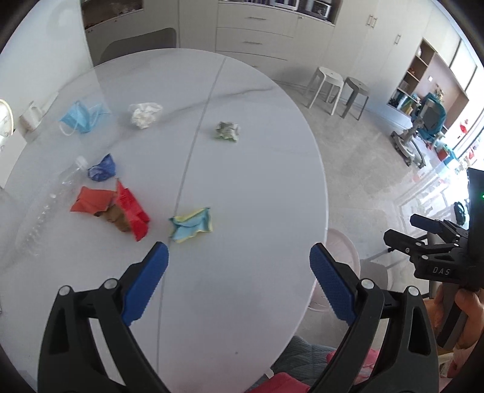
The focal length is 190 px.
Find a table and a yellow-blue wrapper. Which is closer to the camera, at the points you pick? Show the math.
Table: pixel (257, 181), depth: about 30.2 cm
Yellow-blue wrapper: pixel (191, 224), depth: about 23.6 cm
Depths: 23.6 < 30.2
Closer: yellow-blue wrapper
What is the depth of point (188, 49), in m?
0.584
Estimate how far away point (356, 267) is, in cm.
46.9
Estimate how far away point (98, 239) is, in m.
0.227
